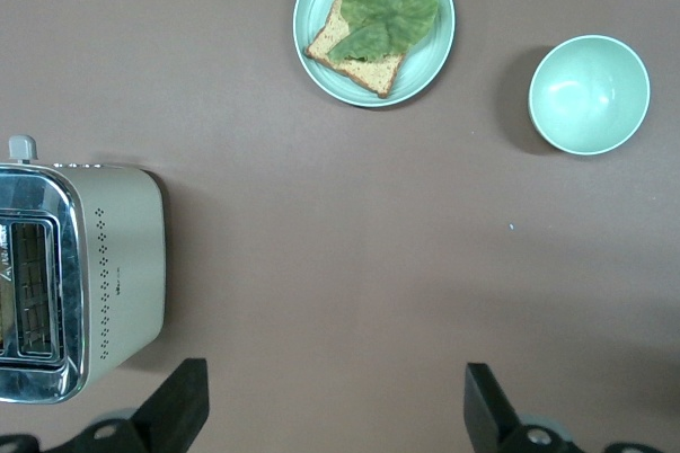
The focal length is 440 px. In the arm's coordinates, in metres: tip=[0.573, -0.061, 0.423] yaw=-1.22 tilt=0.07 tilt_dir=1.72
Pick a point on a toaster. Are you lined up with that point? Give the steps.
Toaster: pixel (81, 224)
Spot straight below the gripper: (378, 244)
Offset right in the picture ≈ -0.291 m
Offset up in the picture ≈ 0.044 m
Picture right, in the arm's axes = (cos(yaw), sin(yaw)) = (cos(-1.22), sin(-1.22)) = (0.344, -0.939)
Picture up, in the arm's axes = (-sin(yaw), cos(yaw)) = (0.939, 0.344)
Move = offset right × picture right + offset up × picture up = -0.291 × (0.344, -0.939) + 0.044 × (0.939, 0.344) = (-0.059, 0.288) m
Goal = tip + move = (0.573, -0.061) + (-0.059, 0.288) = (0.514, 0.227) m
Length of the move = √((-0.059)² + 0.288²) = 0.294 m
Lined up (within 0.02 m)? 0.294 ≥ 0.02, so no
